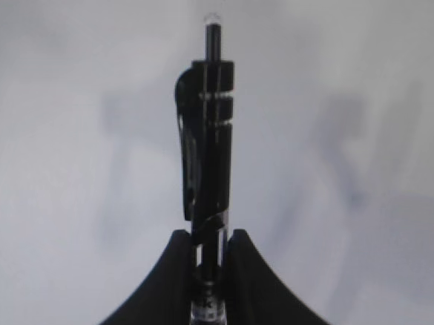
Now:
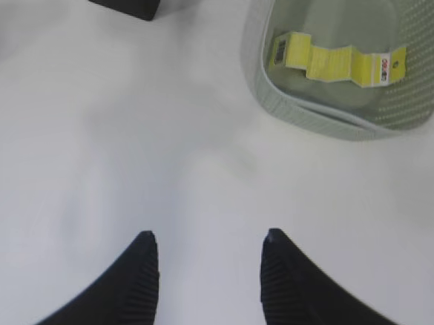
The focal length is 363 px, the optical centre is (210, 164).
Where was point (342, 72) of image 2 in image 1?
out of view
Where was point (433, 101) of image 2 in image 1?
out of view
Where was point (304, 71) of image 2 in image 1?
out of view
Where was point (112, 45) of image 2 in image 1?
out of view
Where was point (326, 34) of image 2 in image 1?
out of view
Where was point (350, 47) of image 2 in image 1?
out of view
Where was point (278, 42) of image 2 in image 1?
out of view
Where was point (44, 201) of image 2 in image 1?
[150, 174]
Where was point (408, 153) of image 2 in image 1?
out of view
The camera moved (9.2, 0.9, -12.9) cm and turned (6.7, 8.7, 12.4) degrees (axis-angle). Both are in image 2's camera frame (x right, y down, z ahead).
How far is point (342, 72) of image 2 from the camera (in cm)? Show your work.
Same point in image 1: out of view, so can't triangulate
Depth by eye ≈ 37.1 cm
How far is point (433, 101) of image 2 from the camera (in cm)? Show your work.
Same point in image 1: out of view, so can't triangulate
Depth by eye ≈ 29.4 cm
